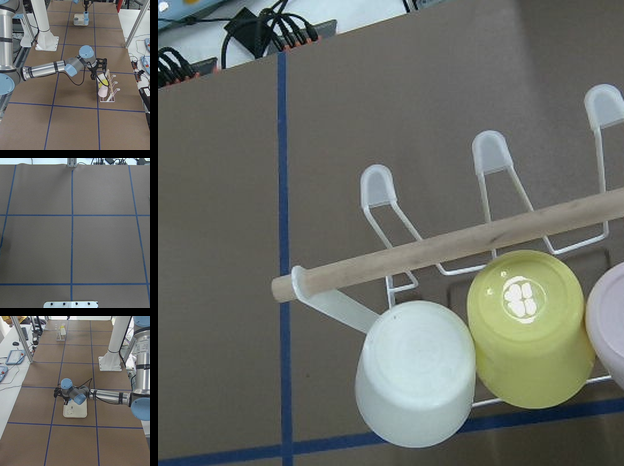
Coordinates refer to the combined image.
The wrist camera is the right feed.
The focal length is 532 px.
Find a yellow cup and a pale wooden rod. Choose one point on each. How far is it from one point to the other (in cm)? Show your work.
Yellow cup: at (529, 342), depth ≈ 24.8 cm
Pale wooden rod: at (531, 227), depth ≈ 25.2 cm
Gap in the image plane ≈ 5.4 cm
Depth gap = 25.2 - 24.8 = 0.4 cm
Distance = √(gap in the image plane² + depth gap²) = √(5.4² + 0.4²) = 5.4 cm
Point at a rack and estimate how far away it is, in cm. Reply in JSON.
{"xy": [490, 149], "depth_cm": 28.9}
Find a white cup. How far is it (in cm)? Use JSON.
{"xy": [413, 377], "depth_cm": 26.0}
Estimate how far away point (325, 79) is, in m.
0.535
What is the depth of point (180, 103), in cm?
57.8
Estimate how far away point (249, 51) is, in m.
0.708
